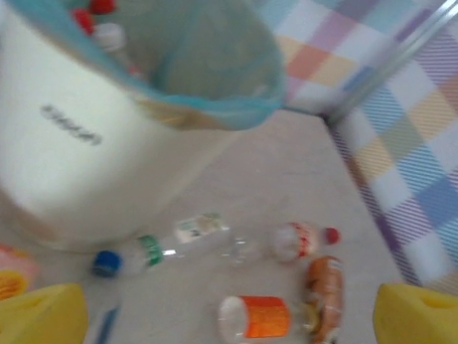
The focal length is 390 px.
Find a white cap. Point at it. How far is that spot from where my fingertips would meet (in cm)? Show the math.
Where the fingertips would meet: at (230, 304), depth ≈ 9.3 cm
White cap: at (109, 38), depth ≈ 39.9 cm
Ahead = object depth − fingertip depth = 39.9 − 9.3 = 30.6 cm
Right of the fingertips ≈ -12.1 cm
Down from the fingertips ≈ -15.6 cm
Total distance = √(ahead² + right² + down²) = √(30.6² + (-12.1)² + (-15.6)²) = 36.4 cm
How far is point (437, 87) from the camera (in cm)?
86.1
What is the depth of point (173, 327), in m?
0.488
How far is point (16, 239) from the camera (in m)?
0.451
